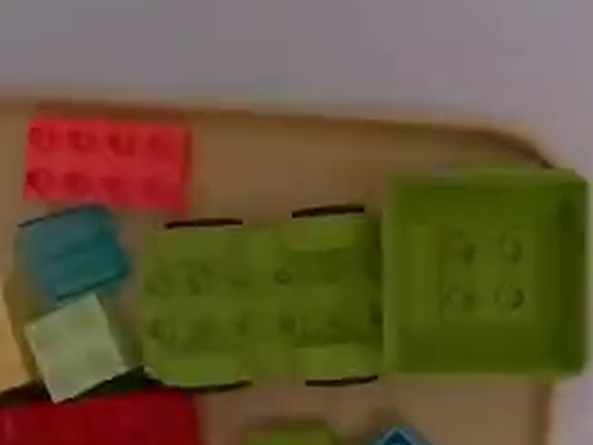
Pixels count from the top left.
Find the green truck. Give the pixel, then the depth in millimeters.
(259, 302), 308 millimeters
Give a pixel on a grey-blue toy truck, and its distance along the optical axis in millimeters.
Not in view.
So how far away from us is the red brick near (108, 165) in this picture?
340 millimeters.
